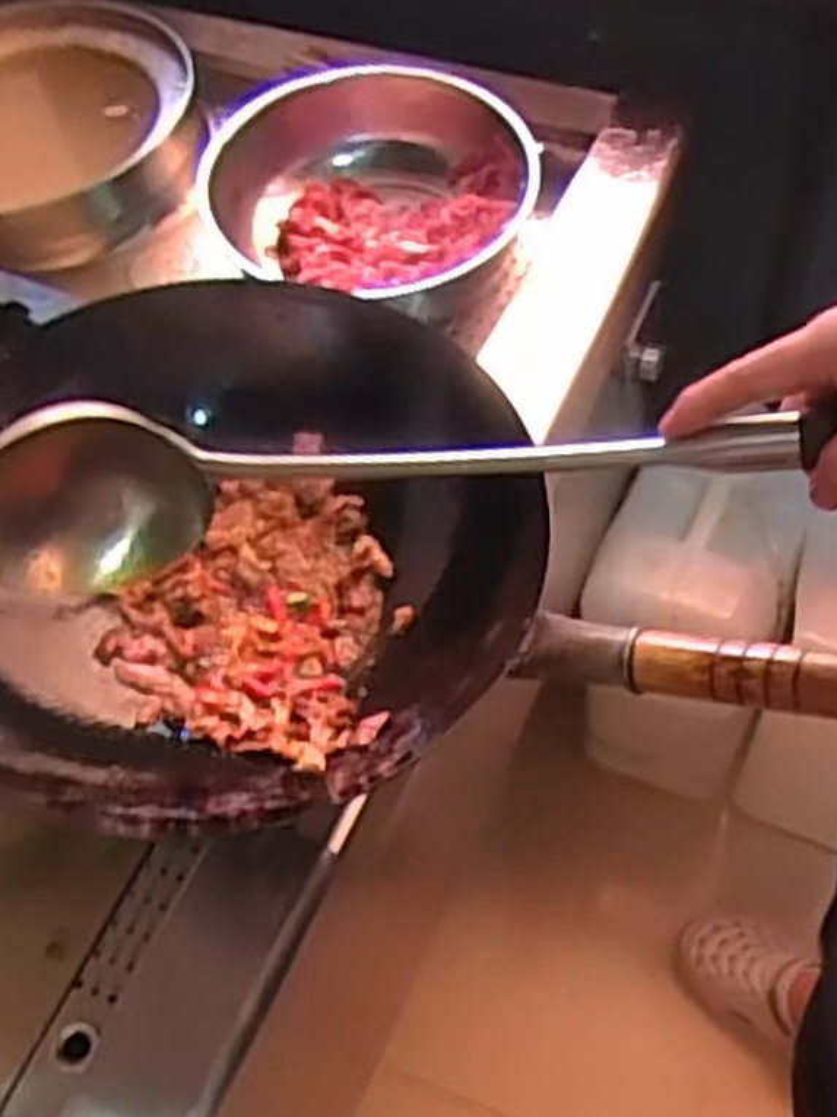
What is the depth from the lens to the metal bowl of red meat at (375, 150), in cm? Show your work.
Edge pixels: (196, 182), (541, 182)
Actual size across the line of sight ≈ 30.4 cm
Size in the image = 541 - 196 = 345 px
Focal length ≈ 1160 px
Distance from the camera = focal length × actual size / size in the image = 1160 × 30.4 / 345 = 102.2 cm
